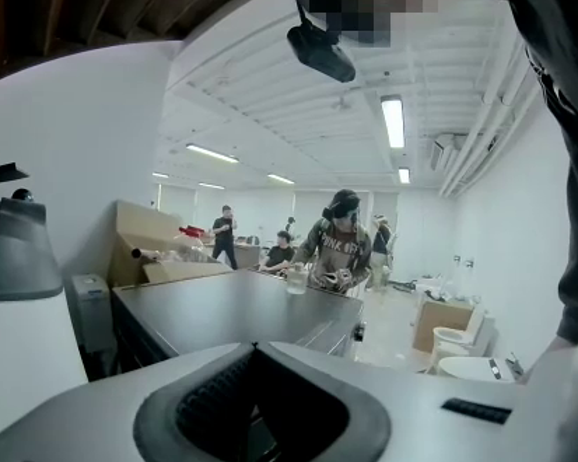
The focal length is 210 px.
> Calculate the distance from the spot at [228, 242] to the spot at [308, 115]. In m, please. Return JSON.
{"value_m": 2.88}
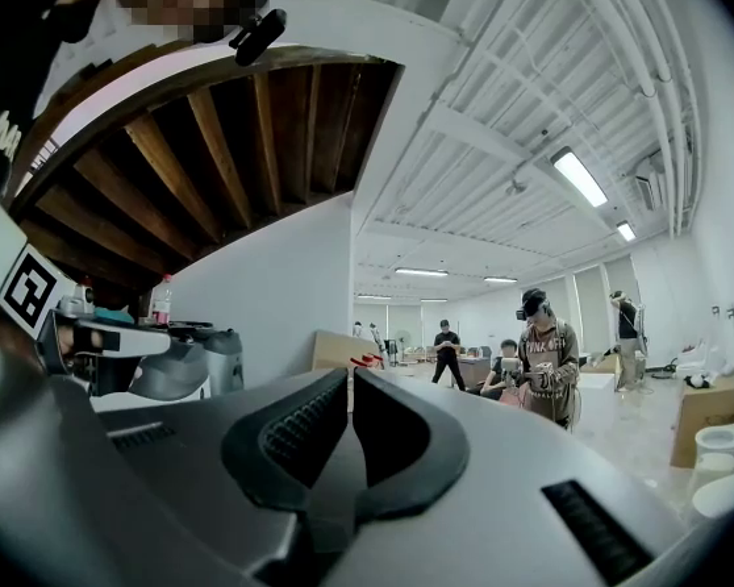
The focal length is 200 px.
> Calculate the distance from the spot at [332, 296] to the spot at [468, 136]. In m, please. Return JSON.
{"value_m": 1.63}
